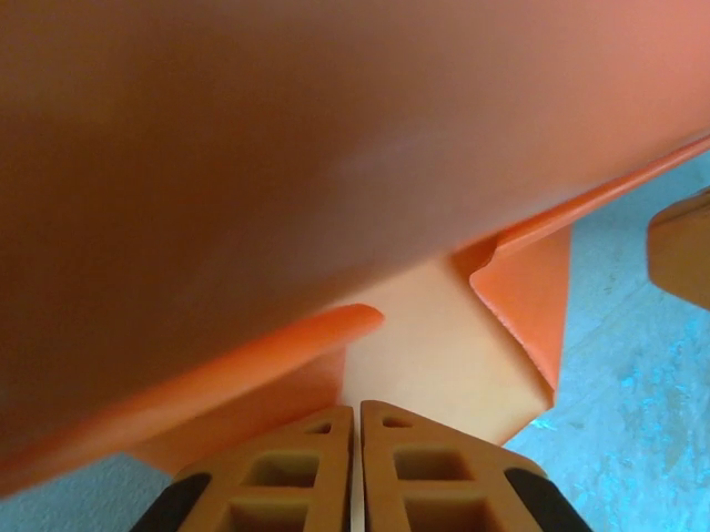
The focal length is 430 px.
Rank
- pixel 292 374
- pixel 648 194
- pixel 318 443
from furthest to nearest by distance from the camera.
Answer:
pixel 648 194, pixel 292 374, pixel 318 443

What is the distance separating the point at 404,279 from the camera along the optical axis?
4.18 inches

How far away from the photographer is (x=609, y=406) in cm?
13.3

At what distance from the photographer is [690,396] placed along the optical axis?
15.2 cm

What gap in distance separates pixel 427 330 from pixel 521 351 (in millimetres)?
32

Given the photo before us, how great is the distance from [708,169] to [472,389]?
0.474ft

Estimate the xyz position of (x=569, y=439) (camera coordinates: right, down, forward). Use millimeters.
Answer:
(64, 51, 125)

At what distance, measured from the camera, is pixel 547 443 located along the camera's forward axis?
12.1cm

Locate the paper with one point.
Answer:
(334, 166)

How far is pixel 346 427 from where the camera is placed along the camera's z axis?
0.08 meters

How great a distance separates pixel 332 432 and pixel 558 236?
3.61 inches

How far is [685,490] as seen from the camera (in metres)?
0.14

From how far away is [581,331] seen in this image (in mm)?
131

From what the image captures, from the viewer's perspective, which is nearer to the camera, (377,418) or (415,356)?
(377,418)

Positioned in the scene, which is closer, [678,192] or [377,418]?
[377,418]

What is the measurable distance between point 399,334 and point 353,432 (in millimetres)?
29

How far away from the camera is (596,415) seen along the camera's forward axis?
0.13 m

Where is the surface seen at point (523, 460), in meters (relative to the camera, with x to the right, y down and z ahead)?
(0.027, 0.030, 0.066)
